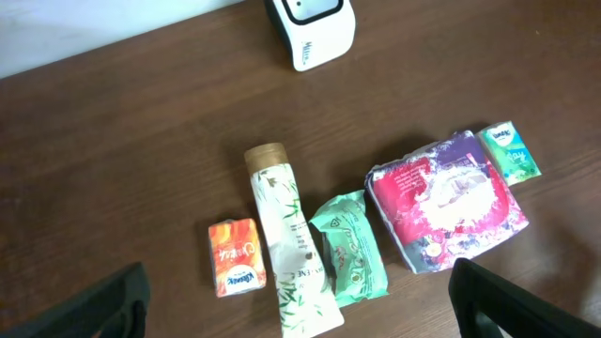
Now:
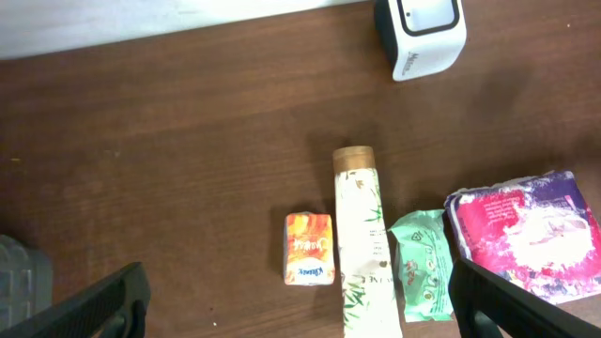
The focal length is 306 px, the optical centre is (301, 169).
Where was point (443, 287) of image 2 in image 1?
[368, 267]
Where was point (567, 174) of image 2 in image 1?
[466, 133]
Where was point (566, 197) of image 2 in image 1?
[468, 155]
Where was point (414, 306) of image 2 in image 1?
[344, 291]
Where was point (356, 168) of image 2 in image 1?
[267, 167]
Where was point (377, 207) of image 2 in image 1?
[294, 202]
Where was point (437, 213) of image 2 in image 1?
[358, 194]
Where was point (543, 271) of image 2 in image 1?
[456, 230]
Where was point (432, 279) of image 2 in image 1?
[358, 260]
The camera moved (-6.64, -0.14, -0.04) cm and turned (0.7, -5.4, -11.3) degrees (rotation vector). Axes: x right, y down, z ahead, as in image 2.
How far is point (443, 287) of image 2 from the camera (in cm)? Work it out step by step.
Match in image 1: (368, 267)
Lens distortion: small
Corrected for the turn = (368, 267) rotated by (-0.7, 5.4, 11.3) degrees = (377, 288)
Disparity in x = 377 − 443 = -66 px
Pixels from centre = 377 − 301 = 76 px
Depth = (focal length × move right − pixels from centre × move ahead) / disparity = (306 × (-6.64) − 76 × (-0.04)) / (-66) = (-2031.84 − (-3.04)) / (-66) = -2028.8 / (-66) = 30.7 cm
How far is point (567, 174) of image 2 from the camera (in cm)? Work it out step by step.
Match in image 1: (466, 133)
Lens distortion: small
Corrected for the turn = (466, 133) rotated by (-0.7, 5.4, 11.3) degrees = (509, 173)
Disparity in x = 509 − 567 = -58 px
Pixels from centre = 509 − 301 = 208 px
Depth = (focal length × move right − pixels from centre × move ahead) / disparity = (306 × (-6.64) − 208 × (-0.04)) / (-58) = (-2031.84 − (-8.32)) / (-58) = -2023.52 / (-58) = 34.9 cm
